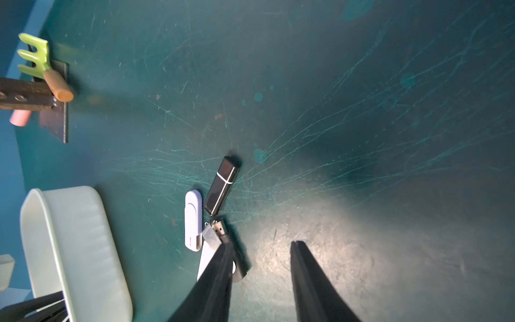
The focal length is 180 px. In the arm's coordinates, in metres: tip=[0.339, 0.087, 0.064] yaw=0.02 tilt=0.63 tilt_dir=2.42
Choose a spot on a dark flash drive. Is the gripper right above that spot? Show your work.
Dark flash drive: at (226, 175)
Where the gripper would land: (292, 217)
Gap right in the picture ~ -0.059 m
Gap up in the picture ~ 0.029 m
Picture right, in the arm's axes = (cos(yaw), sin(yaw)) = (cos(0.02), sin(0.02)) = (1.000, 0.020)
Picture up, in the arm's axes = (-sin(yaw), cos(yaw)) = (-0.020, 1.000)
Move = gap right * picture right + gap up * picture up = -0.059 * (1.000, 0.020) + 0.029 * (-0.020, 1.000) = (-0.060, 0.028) m
Goal = tip + move = (0.339, 0.087) + (-0.060, 0.028) = (0.279, 0.115) m
Distance to move = sqrt((-0.060)**2 + 0.028**2) = 0.066 m
Lined up (within 0.02 m)? 0.066 >= 0.02, so no
